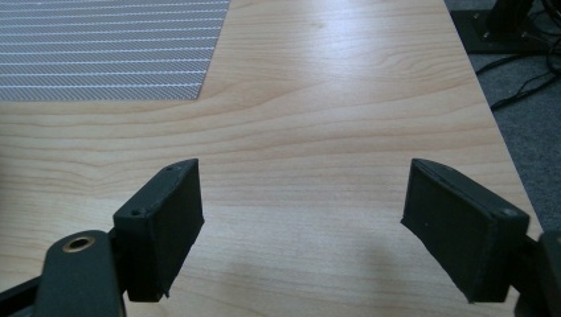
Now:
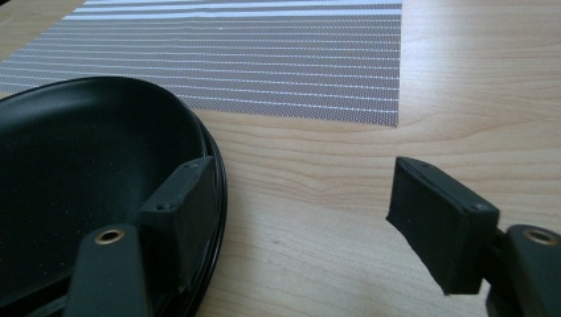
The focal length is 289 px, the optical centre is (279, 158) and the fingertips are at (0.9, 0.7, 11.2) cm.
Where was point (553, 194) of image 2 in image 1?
[324, 154]
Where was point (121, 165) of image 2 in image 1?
out of view
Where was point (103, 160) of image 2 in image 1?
out of view
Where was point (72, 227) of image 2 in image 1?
out of view
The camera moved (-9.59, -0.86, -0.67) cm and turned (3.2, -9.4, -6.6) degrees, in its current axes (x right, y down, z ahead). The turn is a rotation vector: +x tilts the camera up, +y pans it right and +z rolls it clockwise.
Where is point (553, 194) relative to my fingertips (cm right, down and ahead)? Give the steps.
Same point in image 1: (324, 154)
Lens distortion: small
Corrected for the turn = (324, 154) rotated by (-3.2, 9.4, 6.6) degrees = (374, 179)
Disparity in x = 374 − 553 = -179 px
Pixels from centre = 374 − 279 = 95 px
Depth = (focal length × move right − pixels from centre × move ahead) ÷ disparity = (289 × (-9.59) − 95 × (-0.67)) ÷ (-179) = (-2771.51 − (-63.65)) ÷ (-179) = -2707.86 ÷ (-179) = 15.1 cm
Right of the camera ≈ 14.5 cm
Down from the camera ≈ 1.9 cm
Offset = (right, down, depth) − fingertips = (14.5, 1.9, 15.1) − (0.9, 0.7, 11.2) = (13.6, 1.2, 3.9) cm
Between the fingers? no
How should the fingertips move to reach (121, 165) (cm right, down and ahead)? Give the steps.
Same point in image 1: out of view, so can't triangulate
Depth ≈ 18.4 cm
Right of the camera ≈ -10.2 cm
Down from the camera ≈ 0.5 cm
Offset = (right, down, depth) − fingertips = (-10.2, 0.5, 18.4) − (0.9, 0.7, 11.2) = (-11.1, -0.2, 7.2) cm
Between the fingers? no
